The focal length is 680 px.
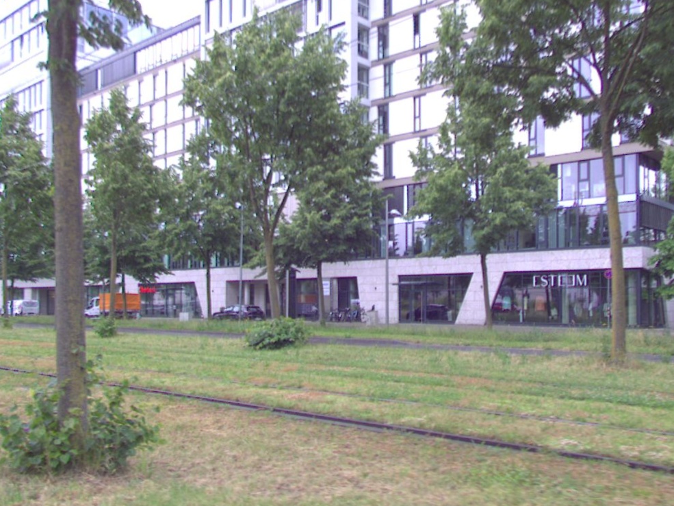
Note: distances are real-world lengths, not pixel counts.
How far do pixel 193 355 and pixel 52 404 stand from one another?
10680 millimetres

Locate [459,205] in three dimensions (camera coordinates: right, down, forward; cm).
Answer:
(505, -191, 2789)

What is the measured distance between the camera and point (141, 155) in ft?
91.4

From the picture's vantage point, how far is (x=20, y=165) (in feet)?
107

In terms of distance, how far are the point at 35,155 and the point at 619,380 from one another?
95.7 feet

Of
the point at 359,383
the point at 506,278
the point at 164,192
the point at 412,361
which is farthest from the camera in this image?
the point at 506,278

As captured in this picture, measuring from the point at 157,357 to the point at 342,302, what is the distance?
35.5m

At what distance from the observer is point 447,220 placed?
29.0m

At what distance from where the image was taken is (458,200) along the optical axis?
2748cm

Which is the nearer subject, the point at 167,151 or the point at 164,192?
the point at 164,192

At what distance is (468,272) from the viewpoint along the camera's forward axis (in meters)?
44.8

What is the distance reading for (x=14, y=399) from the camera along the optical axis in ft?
35.1

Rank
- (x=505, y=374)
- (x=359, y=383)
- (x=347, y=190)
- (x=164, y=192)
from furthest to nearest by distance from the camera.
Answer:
(x=164, y=192), (x=347, y=190), (x=505, y=374), (x=359, y=383)

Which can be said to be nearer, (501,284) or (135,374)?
(135,374)

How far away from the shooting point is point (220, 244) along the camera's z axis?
41.2 m

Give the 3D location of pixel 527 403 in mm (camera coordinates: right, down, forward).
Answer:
(2628, 2014, 9230)

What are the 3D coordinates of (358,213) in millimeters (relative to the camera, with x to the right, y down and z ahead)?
(1124, -1967, 35124)

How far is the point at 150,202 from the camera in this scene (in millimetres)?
26515

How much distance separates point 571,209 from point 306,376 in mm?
31083

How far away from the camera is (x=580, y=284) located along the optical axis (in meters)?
39.8

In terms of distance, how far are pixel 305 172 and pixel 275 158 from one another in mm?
942

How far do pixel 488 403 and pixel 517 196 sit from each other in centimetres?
1834

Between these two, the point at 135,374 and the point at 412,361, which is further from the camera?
the point at 412,361
